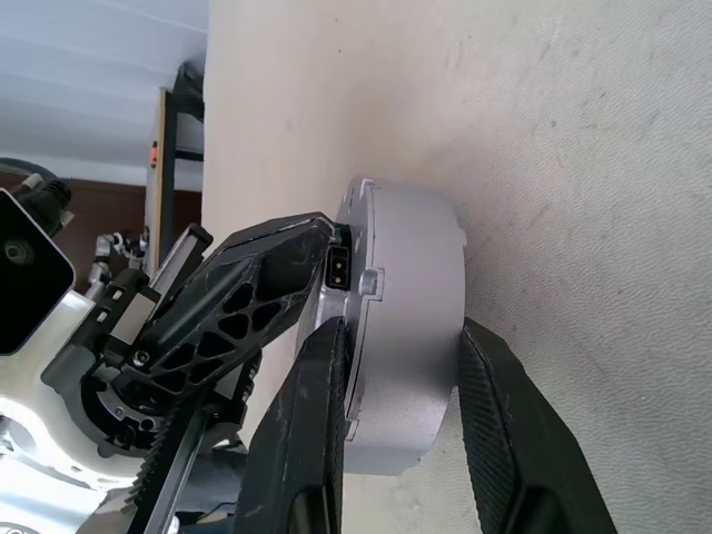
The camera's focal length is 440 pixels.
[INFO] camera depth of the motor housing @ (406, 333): 9.1 cm
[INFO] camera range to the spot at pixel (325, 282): 10.9 cm
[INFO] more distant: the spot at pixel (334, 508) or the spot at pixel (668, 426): the spot at pixel (668, 426)
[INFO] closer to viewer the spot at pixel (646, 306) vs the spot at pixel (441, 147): the spot at pixel (646, 306)
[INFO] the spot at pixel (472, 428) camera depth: 8.1 cm
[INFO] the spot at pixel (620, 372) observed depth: 9.2 cm
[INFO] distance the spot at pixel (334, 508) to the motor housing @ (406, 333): 3.9 cm
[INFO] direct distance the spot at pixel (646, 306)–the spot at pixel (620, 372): 1.5 cm
